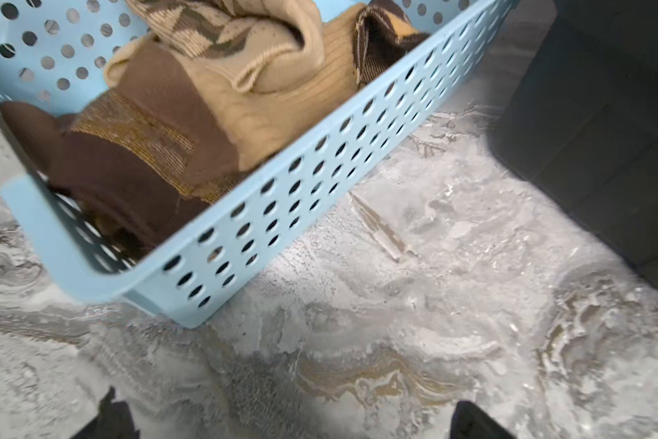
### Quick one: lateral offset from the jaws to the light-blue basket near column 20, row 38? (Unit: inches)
6.6 inches left

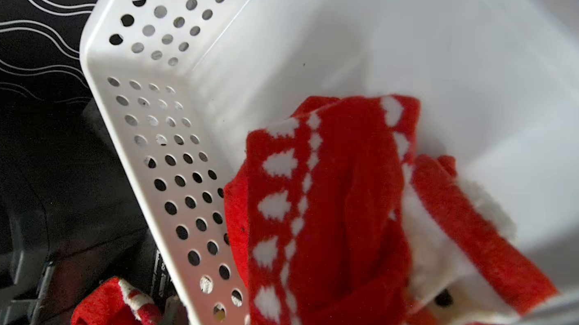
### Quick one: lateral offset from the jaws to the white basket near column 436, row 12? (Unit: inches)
3.7 inches right

